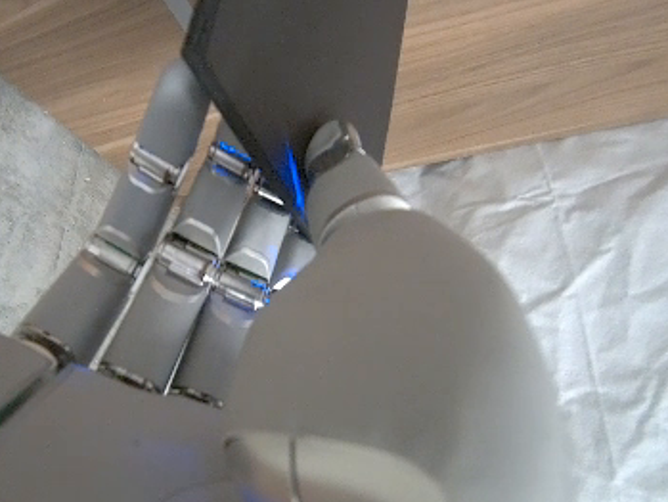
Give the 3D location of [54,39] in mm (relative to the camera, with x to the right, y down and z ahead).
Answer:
(-268, -188, 381)

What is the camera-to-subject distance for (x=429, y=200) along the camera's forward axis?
1.888 ft

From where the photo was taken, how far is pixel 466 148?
55.4 centimetres

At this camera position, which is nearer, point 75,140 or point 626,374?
point 626,374

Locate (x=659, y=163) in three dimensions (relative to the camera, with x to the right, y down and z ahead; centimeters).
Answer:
(31.8, -7.7, 50.3)

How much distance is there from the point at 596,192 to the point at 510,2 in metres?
0.214

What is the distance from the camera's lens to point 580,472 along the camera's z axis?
0.417 m

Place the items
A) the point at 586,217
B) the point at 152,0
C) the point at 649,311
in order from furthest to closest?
the point at 586,217 > the point at 649,311 > the point at 152,0

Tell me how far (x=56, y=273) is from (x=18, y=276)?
50mm

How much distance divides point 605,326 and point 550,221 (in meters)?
0.111

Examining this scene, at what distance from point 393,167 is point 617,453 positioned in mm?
361

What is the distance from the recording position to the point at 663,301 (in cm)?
45.1

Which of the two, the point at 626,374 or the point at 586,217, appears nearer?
the point at 626,374

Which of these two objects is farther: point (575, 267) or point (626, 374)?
point (575, 267)

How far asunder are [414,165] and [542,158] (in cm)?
13.8

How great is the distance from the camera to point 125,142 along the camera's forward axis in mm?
515

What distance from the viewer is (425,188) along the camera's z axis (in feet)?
1.936

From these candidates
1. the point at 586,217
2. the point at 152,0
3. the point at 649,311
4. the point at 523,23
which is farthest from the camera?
the point at 586,217

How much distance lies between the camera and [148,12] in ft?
1.206

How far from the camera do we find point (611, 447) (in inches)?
16.48

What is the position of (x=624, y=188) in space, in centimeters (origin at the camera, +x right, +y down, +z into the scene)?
(28.6, -5.5, 49.8)

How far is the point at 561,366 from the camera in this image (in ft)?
1.479

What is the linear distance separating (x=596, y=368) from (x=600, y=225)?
0.135 m
